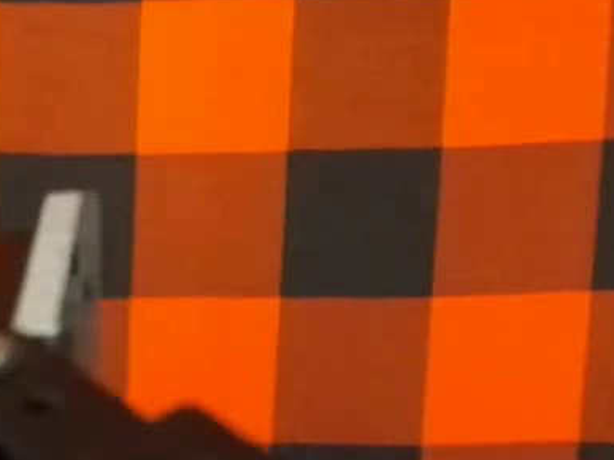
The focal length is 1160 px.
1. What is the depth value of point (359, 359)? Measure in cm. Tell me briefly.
Measured from the camera, point (359, 359) is 32.6 cm away.
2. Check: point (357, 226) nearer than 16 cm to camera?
no
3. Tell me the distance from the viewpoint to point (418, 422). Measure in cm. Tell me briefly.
Relative to the camera, point (418, 422) sits at a depth of 32.9 cm.
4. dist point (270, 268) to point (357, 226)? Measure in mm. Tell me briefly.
The real-world distance between point (270, 268) and point (357, 226) is approximately 27 mm.
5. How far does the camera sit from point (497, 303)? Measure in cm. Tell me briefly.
The camera sees point (497, 303) at a depth of 32.0 cm.
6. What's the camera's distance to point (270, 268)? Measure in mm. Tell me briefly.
The camera sees point (270, 268) at a depth of 321 mm.
